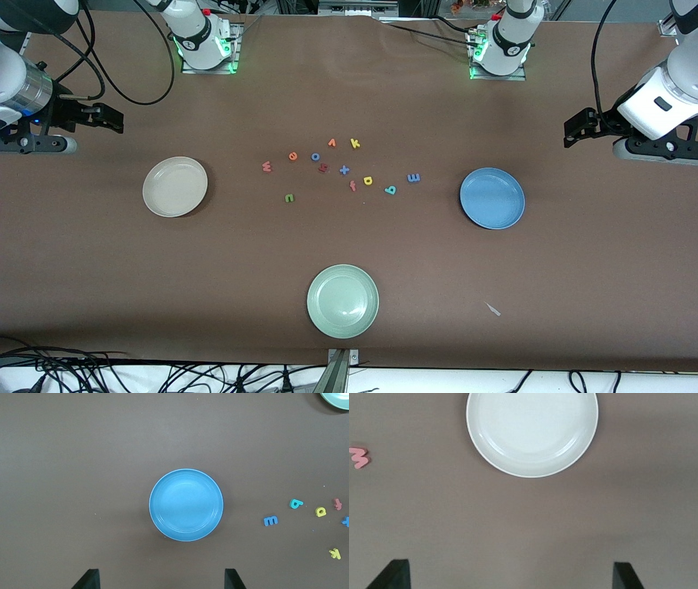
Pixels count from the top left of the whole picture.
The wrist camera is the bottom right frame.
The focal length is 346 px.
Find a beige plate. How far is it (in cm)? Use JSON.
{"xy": [532, 411], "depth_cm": 53.7}
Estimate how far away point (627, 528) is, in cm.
61.6
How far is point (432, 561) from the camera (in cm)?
61.2
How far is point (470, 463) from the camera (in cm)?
56.0
